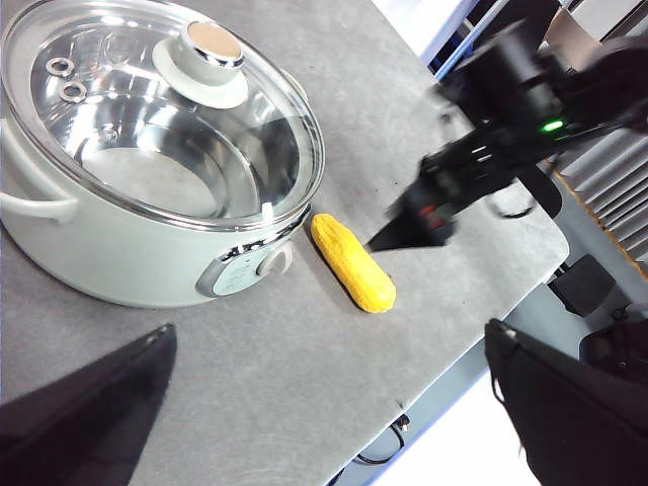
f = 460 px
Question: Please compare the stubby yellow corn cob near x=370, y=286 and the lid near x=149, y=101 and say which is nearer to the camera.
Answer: lid

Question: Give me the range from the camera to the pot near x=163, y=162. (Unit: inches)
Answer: 18.3

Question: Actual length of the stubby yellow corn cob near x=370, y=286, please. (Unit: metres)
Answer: 0.133

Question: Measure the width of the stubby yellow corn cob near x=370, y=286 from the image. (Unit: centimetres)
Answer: 4.3

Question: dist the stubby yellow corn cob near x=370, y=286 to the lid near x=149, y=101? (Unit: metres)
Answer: 0.285

